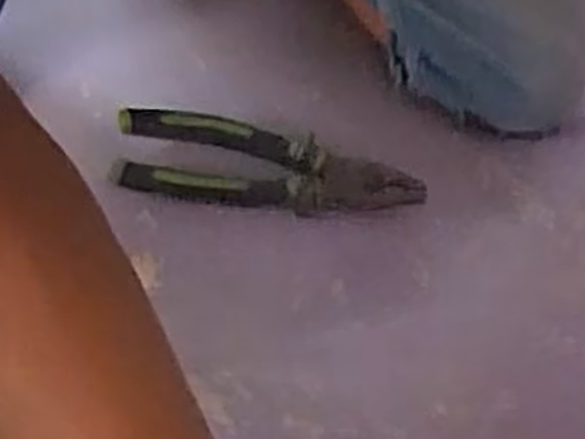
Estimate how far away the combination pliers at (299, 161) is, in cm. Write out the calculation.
Edges: (120, 161), (419, 202)
Actual size parallel to the image plane ≈ 18.3 cm
Apparent size = √((419 - 120)² + (202 - 161)²) = 302 px
Focal length ≈ 1010 px
Depth = focal length · actual size / apparent size = 1010 · 18.3 / 302 = 61.2 cm
